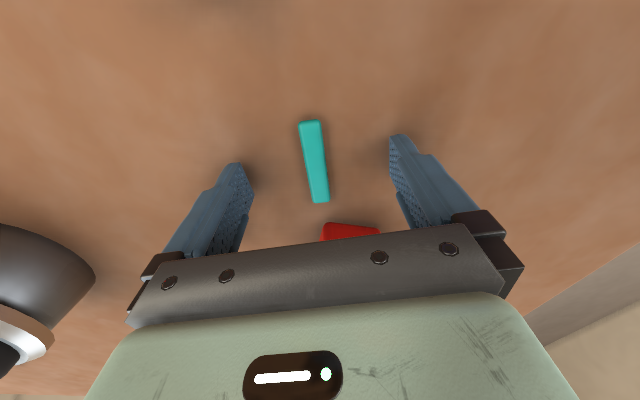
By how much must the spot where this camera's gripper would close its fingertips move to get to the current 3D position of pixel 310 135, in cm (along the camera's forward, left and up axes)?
(-1.6, 0.3, 1.7)

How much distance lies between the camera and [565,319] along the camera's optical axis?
6.940ft

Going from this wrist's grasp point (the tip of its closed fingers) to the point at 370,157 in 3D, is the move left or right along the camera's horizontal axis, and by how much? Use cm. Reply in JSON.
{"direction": "right", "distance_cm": 3.6}

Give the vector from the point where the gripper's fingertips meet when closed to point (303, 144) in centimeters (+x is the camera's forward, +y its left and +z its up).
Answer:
(-1.2, 0.8, 1.3)

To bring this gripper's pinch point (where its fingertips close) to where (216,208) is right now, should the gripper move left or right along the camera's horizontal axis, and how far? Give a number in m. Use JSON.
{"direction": "left", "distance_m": 0.048}

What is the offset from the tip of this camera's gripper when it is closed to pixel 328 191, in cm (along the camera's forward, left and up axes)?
(1.2, -0.9, -1.5)

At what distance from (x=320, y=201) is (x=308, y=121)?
0.06 meters

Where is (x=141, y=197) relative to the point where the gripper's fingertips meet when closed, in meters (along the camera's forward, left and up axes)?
(0.019, 0.131, -0.020)

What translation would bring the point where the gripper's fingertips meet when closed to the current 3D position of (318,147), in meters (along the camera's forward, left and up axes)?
(-0.011, -0.002, 0.011)

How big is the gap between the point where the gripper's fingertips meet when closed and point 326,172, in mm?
8

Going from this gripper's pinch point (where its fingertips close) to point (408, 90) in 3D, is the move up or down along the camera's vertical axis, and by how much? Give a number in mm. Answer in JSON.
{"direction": "up", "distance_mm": 40}

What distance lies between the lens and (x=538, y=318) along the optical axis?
2094 mm

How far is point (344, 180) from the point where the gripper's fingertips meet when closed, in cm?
2.5

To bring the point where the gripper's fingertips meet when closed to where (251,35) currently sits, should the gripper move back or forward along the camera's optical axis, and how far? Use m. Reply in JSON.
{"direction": "back", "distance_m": 0.041}

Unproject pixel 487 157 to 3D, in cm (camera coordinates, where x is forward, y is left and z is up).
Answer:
(15.4, -11.3, 2.9)

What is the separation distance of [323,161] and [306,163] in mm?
11

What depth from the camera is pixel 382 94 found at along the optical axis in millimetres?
129

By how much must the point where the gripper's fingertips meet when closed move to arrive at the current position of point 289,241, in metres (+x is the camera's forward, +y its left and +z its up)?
(0.051, 0.025, -0.058)

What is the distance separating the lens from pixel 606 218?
0.19m

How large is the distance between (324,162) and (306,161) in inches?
0.46
